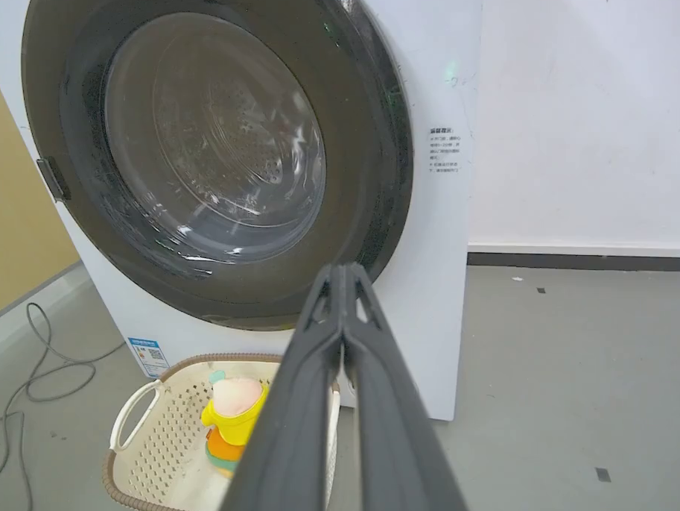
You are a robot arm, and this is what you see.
> dist the surface at <431, 83> to the surface at <563, 239>, in millimetres?
~750 millimetres.
> Given the surface at <563, 239> and the surface at <431, 83>, return the one farther from the camera.
The surface at <563, 239>.
> Compute the depth of the surface at <626, 447> in camera coordinates. In millimetres, please.
~552 millimetres.
> what is distance of the surface at <41, 107> to the camera
In millimetres, please.
~429 millimetres.
> For the surface at <575, 292> and the surface at <620, 368>, whose distance to the camera is larger?
The surface at <575, 292>.
> Where along the depth axis is the surface at <235, 122>, counting from the camera, in millimetres?
~457 millimetres.
